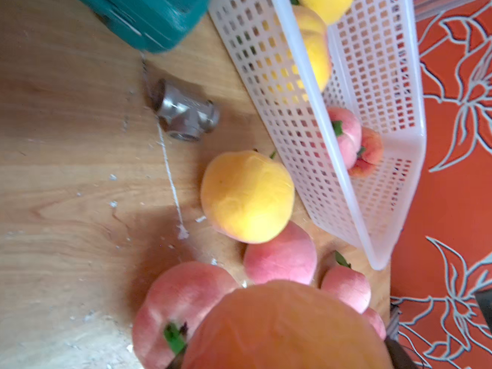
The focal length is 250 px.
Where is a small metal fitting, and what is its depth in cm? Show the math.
Pixel: (190, 115)
Edges: (171, 136), (191, 96)
Apparent size = √((191 − 171)² + (136 − 96)²) = 45 px
Physical size ≈ 4.0 cm
Distance = focal length × physical size ÷ apparent size = 250 × 4.0 ÷ 45 = 22.2 cm
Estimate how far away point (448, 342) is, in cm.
66.2
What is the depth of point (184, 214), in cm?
25.7
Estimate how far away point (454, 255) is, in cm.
61.1
